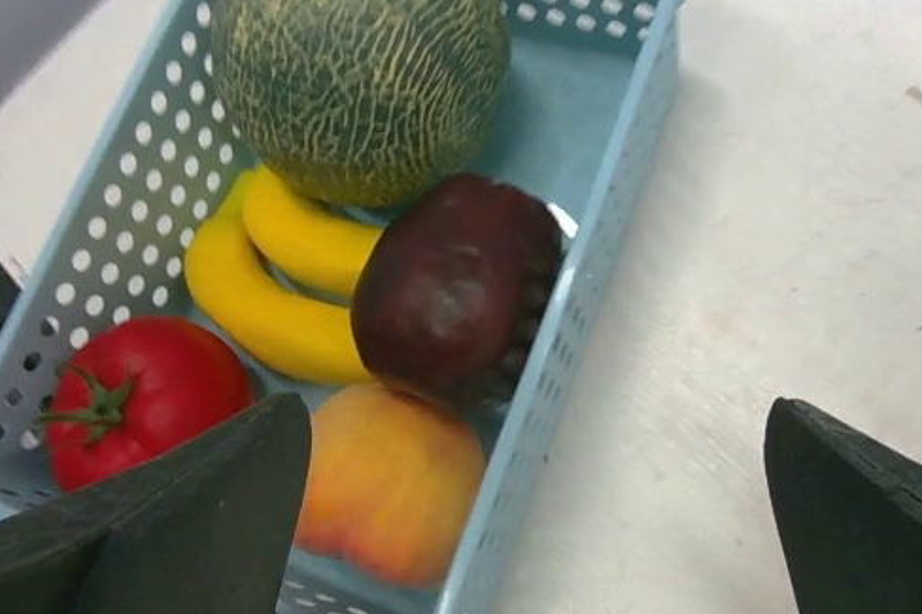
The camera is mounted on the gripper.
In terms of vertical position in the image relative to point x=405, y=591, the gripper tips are further up.
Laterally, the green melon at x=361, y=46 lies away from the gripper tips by 6 cm to the left.
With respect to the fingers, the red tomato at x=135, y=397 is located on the left.
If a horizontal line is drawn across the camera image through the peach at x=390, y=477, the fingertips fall above it.
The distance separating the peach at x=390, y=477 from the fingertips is 15 cm.
